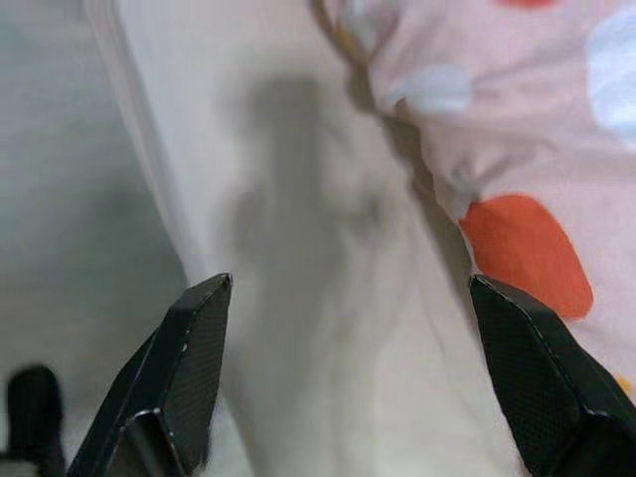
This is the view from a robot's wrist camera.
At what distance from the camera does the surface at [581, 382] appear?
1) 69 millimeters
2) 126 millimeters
1) 69 millimeters

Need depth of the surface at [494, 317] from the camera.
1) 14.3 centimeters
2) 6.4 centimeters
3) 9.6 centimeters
3) 9.6 centimeters

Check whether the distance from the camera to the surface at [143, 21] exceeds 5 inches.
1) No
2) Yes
2) Yes

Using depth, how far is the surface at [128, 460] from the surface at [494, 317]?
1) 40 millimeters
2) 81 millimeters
2) 81 millimeters

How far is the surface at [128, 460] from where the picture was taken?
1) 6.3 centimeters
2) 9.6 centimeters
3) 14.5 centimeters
1) 6.3 centimeters

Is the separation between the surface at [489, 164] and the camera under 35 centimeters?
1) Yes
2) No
1) Yes

